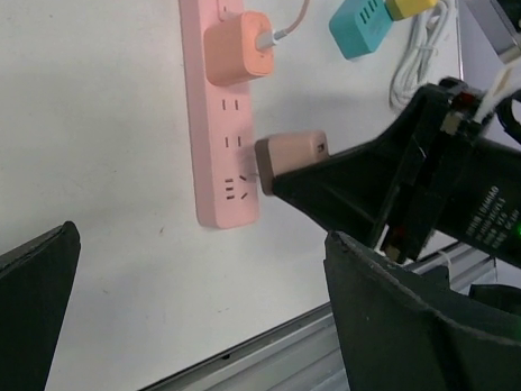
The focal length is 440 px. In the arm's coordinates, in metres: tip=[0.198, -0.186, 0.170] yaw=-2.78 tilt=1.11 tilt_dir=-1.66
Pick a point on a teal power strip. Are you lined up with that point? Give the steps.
Teal power strip: at (360, 23)
Where the gripper would land if lowered straight down: (40, 223)
Error right in the picture ≈ 0.292 m
Error up in the picture ≈ 0.200 m
Picture right, in the arm's axes = (cos(yaw), sin(yaw)) = (cos(-2.78), sin(-2.78)) = (-0.935, -0.354)
Picture up, in the arm's axes = (-sin(yaw), cos(yaw)) = (0.354, -0.935)
Move = error right * picture right + error up * picture up = 0.292 * (-0.935, -0.354) + 0.200 * (0.354, -0.935) = (-0.202, -0.290) m
Target = tip + move = (0.198, -0.186) + (-0.202, -0.290) = (-0.004, -0.476) m
Length of the move = sqrt((-0.202)^2 + (-0.290)^2) = 0.353 m
Lined up (within 0.02 m)? 0.353 >= 0.02, so no
